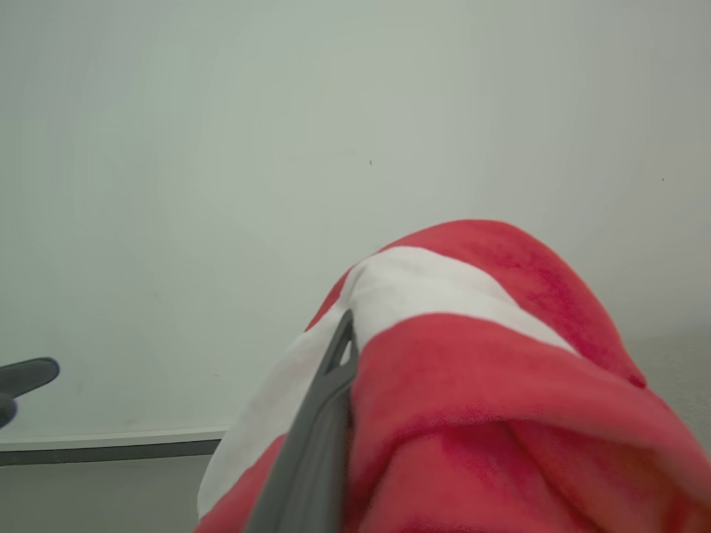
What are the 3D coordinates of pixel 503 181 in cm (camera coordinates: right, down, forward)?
(25.9, -14.9, 63.4)

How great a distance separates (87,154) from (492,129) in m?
0.664

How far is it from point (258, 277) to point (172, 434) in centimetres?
40.8

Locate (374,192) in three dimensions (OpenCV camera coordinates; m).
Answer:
(0.033, -0.128, 0.637)

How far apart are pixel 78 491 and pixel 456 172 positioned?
962 millimetres

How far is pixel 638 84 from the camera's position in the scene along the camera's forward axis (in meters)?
0.587

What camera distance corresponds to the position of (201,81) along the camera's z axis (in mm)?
589

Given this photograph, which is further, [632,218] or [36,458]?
[36,458]

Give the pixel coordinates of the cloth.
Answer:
(496,384)

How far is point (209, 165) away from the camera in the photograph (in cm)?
62.3

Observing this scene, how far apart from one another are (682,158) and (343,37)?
2.062ft

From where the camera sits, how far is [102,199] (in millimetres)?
634

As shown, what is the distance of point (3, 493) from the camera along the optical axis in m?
0.705

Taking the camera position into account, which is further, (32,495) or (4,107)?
(32,495)

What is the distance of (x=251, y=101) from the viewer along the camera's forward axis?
0.597 m

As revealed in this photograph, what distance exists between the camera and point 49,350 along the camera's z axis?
69.3 centimetres

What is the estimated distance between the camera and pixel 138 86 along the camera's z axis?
1.934ft

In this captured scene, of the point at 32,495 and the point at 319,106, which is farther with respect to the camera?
the point at 32,495
